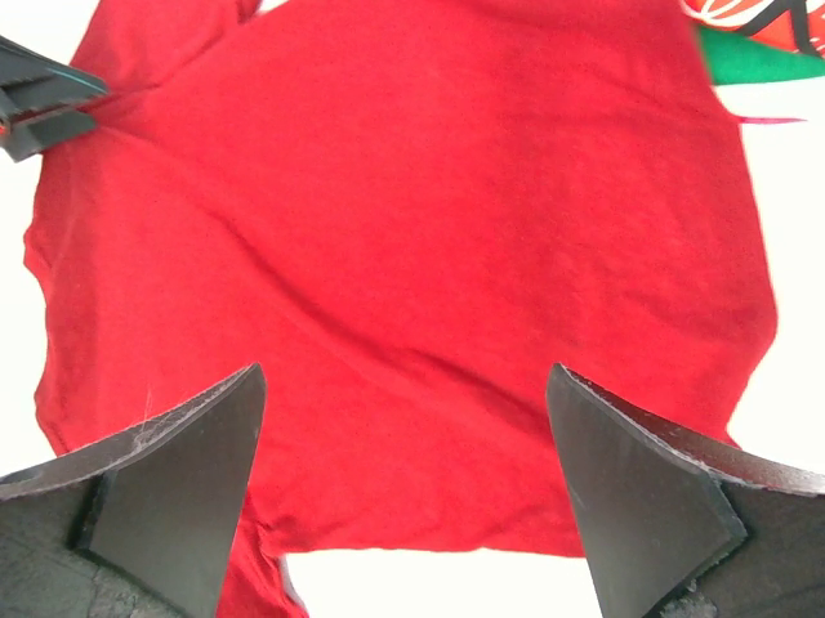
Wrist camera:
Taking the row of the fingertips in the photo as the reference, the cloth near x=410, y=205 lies above it.
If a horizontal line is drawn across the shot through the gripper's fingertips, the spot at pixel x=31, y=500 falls below it.
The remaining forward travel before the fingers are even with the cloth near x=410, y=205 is 0.24 m.
